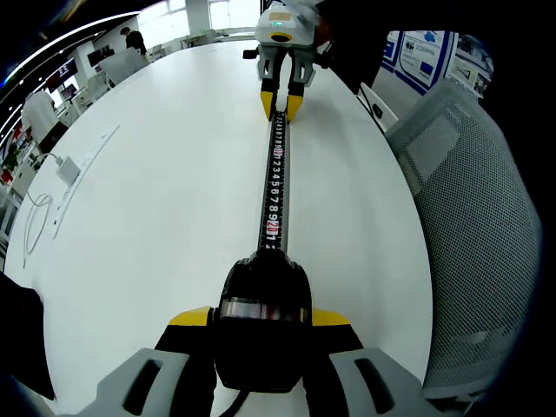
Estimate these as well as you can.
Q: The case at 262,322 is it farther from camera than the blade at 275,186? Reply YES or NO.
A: NO
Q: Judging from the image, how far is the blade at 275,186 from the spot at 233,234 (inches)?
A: approximately 2.6 in
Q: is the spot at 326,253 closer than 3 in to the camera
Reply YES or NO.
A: NO
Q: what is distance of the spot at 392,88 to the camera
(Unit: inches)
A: approximately 14.8 in
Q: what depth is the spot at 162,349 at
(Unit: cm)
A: approximately 5.5 cm
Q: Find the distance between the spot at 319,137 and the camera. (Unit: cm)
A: approximately 24.5 cm
